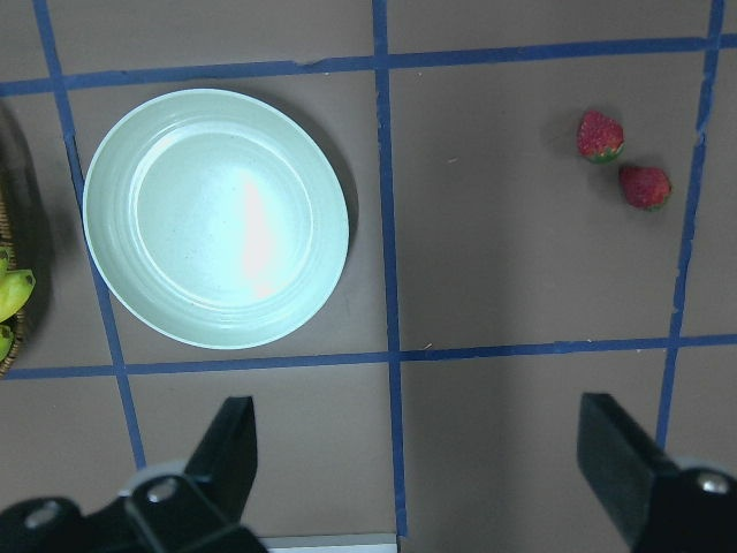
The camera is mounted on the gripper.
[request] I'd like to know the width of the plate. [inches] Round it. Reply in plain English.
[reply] The plate: about 8 inches.
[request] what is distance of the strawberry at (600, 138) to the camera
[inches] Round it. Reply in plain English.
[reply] It's about 15 inches away.
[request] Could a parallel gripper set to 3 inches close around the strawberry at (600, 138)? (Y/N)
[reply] Y
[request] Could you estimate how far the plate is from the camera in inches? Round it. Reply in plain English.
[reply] Approximately 17 inches.
